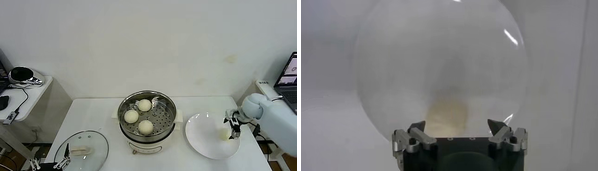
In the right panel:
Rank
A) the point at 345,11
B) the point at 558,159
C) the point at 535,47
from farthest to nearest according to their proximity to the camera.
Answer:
the point at 558,159 → the point at 535,47 → the point at 345,11

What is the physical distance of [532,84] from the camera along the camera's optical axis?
344 mm

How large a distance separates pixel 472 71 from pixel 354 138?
246 mm

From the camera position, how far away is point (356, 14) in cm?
24.8

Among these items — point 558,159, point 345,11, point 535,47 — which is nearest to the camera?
point 345,11

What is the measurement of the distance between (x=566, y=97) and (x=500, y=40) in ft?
0.760

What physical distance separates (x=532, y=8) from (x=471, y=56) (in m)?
0.176

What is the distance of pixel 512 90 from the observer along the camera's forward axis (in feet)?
1.073

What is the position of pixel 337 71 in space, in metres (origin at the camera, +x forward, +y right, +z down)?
(0.249, -0.186, -0.028)

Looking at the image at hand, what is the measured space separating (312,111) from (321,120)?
1.9cm

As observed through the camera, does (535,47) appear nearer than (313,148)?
No

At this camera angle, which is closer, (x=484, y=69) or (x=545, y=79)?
(x=484, y=69)

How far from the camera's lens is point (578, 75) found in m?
0.375

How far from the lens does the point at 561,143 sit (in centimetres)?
38.7

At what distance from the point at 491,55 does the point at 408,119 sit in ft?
0.667

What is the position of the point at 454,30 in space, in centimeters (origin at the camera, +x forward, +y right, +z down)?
(28.3, 0.6, -10.7)

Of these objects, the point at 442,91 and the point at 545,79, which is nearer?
the point at 442,91

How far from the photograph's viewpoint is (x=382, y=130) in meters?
0.270

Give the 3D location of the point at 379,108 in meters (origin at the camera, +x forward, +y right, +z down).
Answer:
(0.264, -0.123, 0.035)

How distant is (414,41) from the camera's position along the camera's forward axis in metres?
0.269

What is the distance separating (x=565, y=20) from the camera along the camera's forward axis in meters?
0.348

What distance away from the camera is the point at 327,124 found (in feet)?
0.829

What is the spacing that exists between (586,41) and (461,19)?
0.319 metres
